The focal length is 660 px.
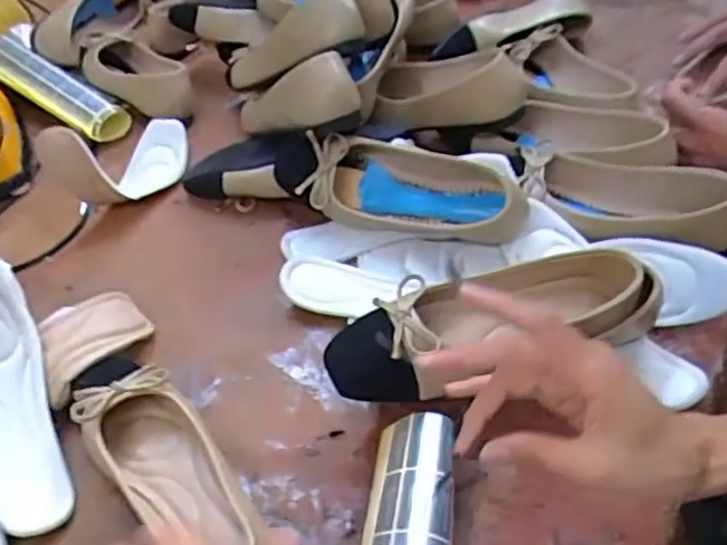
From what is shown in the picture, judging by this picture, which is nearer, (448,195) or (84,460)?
(84,460)

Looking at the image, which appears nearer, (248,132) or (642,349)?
(642,349)

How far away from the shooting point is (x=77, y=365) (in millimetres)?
530

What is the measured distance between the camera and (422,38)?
856 millimetres

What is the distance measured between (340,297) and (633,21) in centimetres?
61.5

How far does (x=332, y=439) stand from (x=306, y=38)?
0.399 metres

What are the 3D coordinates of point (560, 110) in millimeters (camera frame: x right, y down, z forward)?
(199, -164, 670)

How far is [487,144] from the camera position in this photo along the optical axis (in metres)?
0.697

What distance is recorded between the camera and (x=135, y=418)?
532 mm

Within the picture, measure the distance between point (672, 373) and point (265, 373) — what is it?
0.332 meters

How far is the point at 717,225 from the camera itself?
580 millimetres

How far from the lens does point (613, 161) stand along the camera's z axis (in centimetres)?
63.3

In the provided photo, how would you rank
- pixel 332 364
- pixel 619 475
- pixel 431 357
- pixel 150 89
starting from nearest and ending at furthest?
1. pixel 619 475
2. pixel 431 357
3. pixel 332 364
4. pixel 150 89

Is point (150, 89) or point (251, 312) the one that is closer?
point (251, 312)

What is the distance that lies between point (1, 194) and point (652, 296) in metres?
0.687

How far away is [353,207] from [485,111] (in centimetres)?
17.7

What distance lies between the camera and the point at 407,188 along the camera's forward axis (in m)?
0.628

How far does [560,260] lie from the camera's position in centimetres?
50.6

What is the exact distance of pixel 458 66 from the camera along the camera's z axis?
701 mm

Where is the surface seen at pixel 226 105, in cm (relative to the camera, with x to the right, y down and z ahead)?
(-17.3, -21.0, 83.6)

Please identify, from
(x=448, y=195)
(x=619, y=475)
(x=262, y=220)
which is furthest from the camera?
(x=262, y=220)

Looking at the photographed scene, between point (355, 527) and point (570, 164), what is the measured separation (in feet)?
1.286

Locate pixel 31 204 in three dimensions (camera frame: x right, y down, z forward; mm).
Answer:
(-349, -71, 698)
